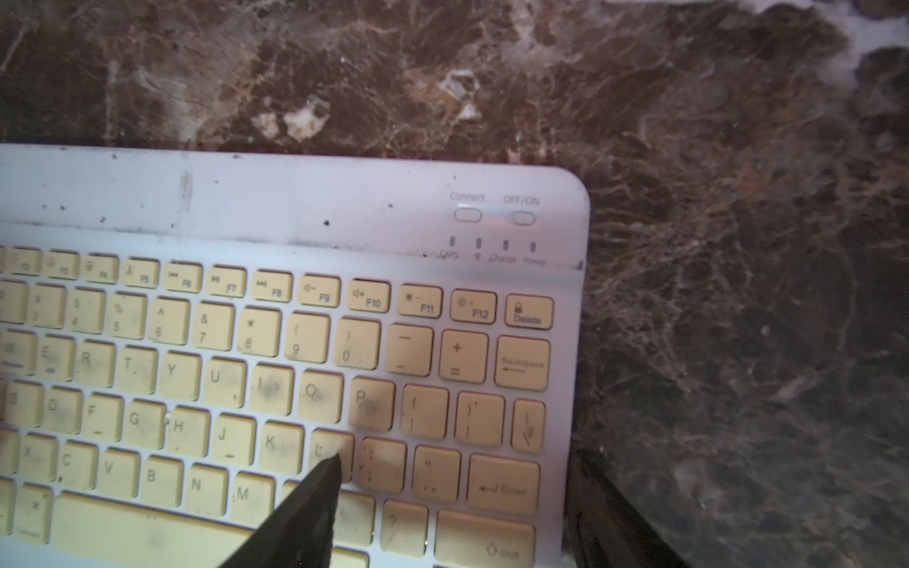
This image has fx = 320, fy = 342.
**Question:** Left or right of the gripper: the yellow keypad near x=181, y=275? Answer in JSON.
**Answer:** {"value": "left"}

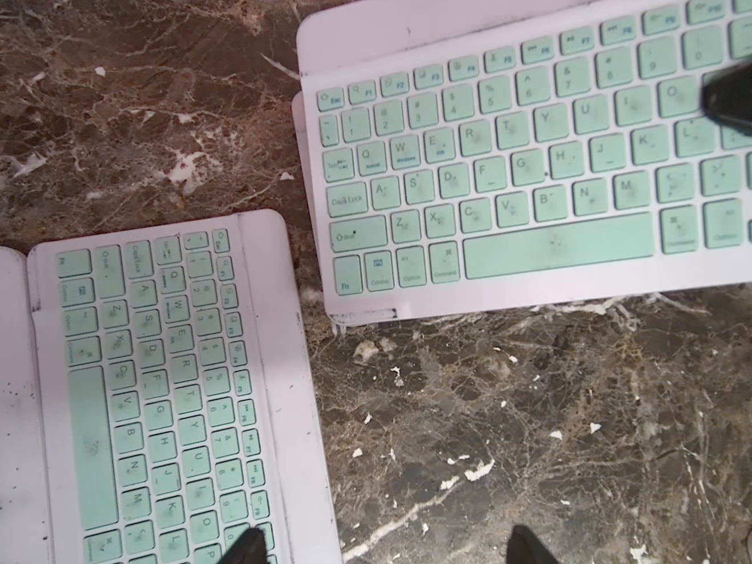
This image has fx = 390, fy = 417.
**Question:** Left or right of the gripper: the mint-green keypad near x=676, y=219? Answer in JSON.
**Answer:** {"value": "right"}

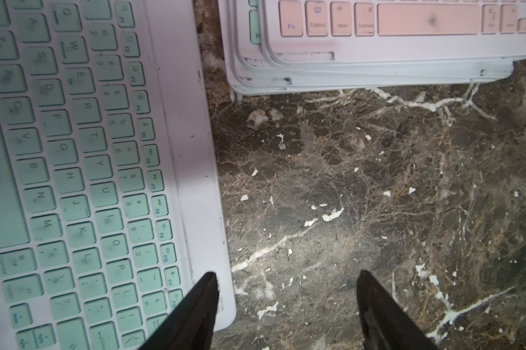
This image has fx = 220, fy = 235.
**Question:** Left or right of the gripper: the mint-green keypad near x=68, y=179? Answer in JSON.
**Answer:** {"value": "left"}

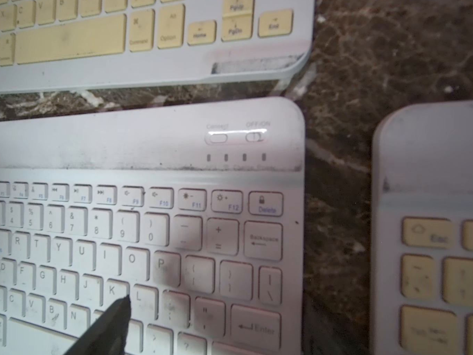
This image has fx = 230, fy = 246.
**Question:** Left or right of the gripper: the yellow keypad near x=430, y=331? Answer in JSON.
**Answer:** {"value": "right"}

